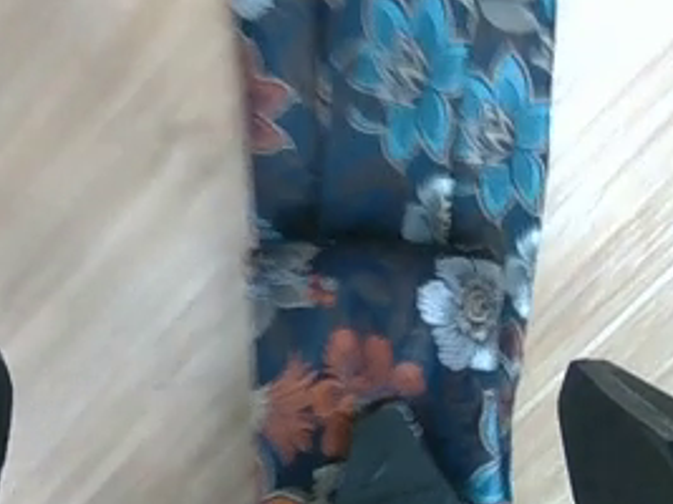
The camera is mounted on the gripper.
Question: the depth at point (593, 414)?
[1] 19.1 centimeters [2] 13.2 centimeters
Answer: 2

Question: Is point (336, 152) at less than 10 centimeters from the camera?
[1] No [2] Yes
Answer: 1

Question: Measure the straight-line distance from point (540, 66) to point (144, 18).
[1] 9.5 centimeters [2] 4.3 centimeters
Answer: 1

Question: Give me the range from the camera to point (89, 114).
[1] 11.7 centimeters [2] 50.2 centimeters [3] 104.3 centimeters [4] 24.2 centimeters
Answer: 4

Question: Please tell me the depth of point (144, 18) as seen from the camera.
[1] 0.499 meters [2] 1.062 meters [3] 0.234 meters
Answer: 3

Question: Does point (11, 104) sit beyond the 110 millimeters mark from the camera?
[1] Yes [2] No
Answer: 1

